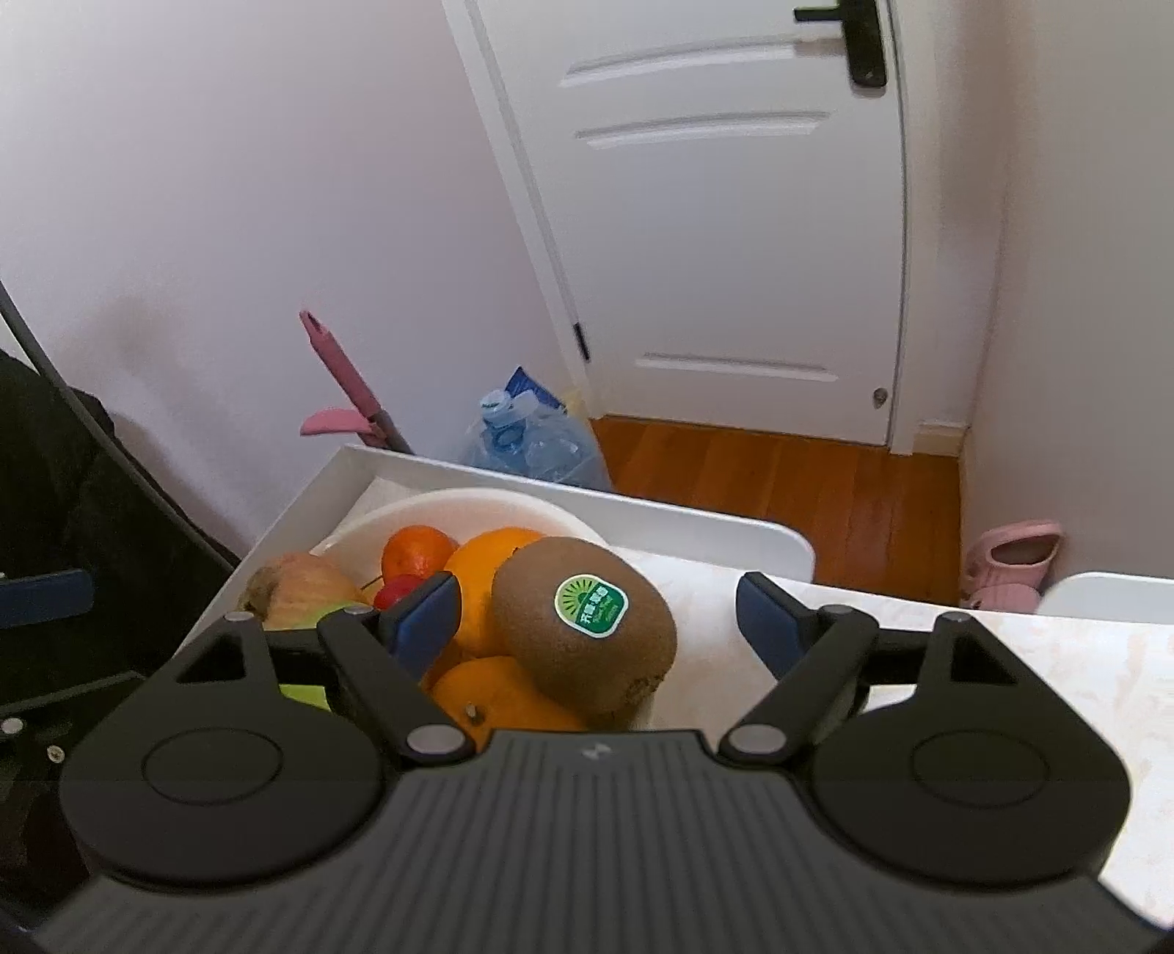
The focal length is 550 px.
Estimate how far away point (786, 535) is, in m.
0.198
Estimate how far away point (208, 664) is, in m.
0.067
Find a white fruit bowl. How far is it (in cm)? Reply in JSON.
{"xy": [441, 507], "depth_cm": 25.5}
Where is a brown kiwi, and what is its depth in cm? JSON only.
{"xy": [580, 632], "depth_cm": 14.9}
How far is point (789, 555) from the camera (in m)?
0.204
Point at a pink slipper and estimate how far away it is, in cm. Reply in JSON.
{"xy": [1013, 558], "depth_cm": 45.7}
